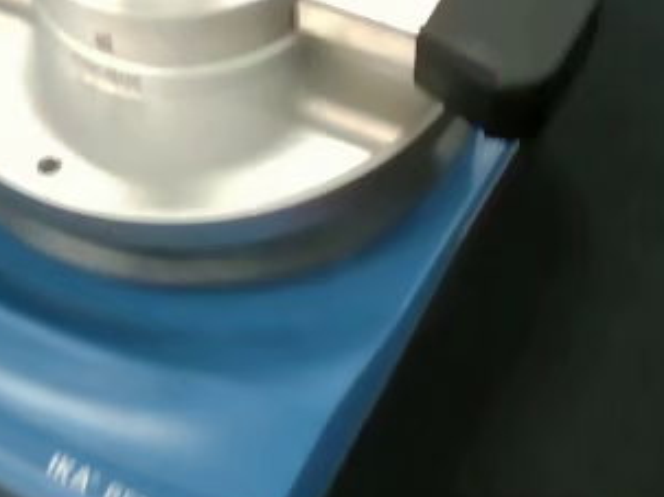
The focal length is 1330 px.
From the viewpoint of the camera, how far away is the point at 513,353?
1.215 feet

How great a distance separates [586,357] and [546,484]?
0.039 meters

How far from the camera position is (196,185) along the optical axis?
0.292m

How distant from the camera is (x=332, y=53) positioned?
0.300 m

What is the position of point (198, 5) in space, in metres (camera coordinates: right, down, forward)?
(-0.028, -0.052, 0.282)

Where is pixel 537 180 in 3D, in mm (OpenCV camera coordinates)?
(60, -20, 402)

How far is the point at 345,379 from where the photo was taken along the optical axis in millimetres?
306

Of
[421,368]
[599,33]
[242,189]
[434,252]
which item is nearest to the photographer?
[242,189]

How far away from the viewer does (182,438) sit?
0.976 feet

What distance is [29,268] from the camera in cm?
31.5

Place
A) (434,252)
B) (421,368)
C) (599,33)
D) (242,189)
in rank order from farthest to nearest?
(599,33)
(421,368)
(434,252)
(242,189)

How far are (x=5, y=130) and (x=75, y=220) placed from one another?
28 millimetres

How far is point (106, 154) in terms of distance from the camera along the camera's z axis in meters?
0.295

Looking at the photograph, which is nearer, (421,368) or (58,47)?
(58,47)

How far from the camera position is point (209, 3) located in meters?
0.282

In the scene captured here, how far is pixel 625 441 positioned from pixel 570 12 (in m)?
0.125

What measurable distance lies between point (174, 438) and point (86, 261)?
4.7cm

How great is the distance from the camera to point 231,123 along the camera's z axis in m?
0.296

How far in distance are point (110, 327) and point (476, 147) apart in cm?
10.1

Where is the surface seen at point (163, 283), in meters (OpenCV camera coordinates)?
(-0.039, 0.008, 0.309)

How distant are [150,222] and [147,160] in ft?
0.050
